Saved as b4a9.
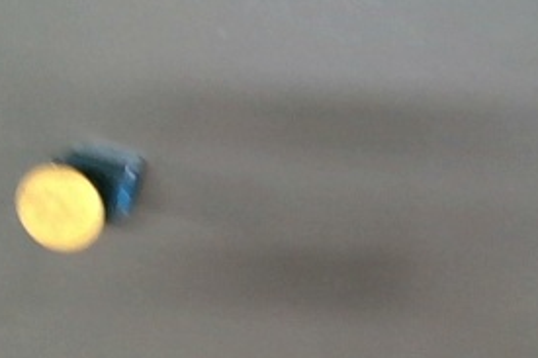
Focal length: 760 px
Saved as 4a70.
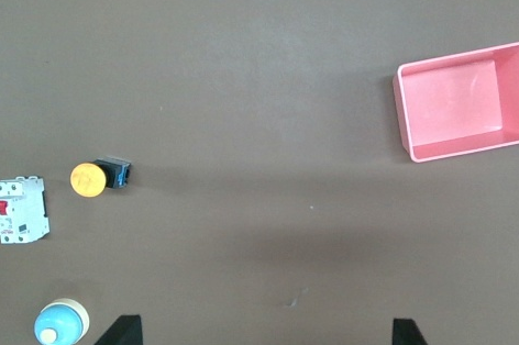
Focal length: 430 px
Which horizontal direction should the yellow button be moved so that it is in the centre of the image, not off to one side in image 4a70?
right
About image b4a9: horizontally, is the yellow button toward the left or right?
left
